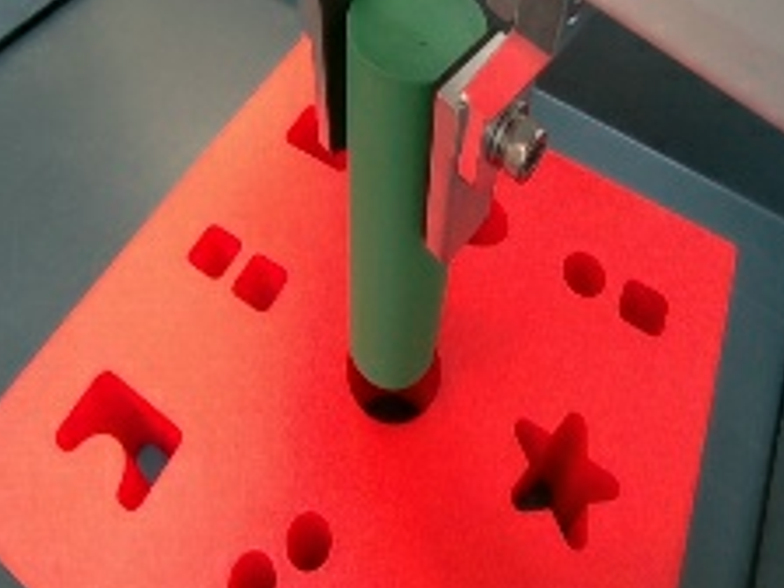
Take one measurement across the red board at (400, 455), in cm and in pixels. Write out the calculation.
Actual span: about 23.1 cm
Edges: (71, 314), (676, 574)
Span in pixels = sqrt((676 - 71)^2 + (574 - 314)^2) = 659 px
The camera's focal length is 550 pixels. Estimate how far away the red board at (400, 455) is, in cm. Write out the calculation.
Depth = focal length * actual span / span in pixels = 550 * 23.1 / 659 = 19.3 cm
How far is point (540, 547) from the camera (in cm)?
17.8
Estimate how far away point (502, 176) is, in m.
0.25
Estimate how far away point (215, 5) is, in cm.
40.2
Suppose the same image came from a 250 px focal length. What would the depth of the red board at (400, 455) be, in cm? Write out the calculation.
Depth = focal length * actual span / span in pixels = 250 * 23.1 / 659 = 8.8 cm
